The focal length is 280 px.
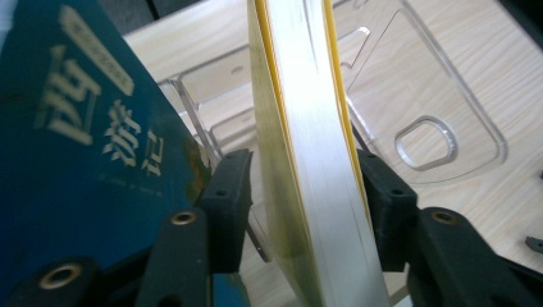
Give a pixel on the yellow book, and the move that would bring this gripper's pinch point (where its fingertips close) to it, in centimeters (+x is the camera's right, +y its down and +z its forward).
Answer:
(307, 159), offset (-0.1, -0.5, -4.0)

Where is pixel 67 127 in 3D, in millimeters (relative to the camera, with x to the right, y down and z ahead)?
(-62, -8, 83)

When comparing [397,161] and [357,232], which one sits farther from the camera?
[397,161]

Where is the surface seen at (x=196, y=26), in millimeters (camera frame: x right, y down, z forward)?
(-90, -155, 338)

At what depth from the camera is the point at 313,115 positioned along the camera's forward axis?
2.90 inches

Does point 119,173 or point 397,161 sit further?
point 397,161

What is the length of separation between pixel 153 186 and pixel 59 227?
2.61 inches

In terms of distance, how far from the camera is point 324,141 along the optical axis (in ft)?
0.24

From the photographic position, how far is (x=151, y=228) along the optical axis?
0.441ft

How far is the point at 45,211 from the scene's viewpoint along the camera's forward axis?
0.243 ft

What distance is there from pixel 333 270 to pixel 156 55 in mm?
328

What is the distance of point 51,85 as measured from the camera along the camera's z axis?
7.7 centimetres

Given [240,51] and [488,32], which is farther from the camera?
[488,32]

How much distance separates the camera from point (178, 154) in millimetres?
193

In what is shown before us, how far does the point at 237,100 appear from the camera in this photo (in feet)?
1.03

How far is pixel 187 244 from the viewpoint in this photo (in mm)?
61

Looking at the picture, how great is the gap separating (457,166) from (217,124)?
8.96 inches

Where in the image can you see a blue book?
(82, 159)

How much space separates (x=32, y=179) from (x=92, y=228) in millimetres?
29
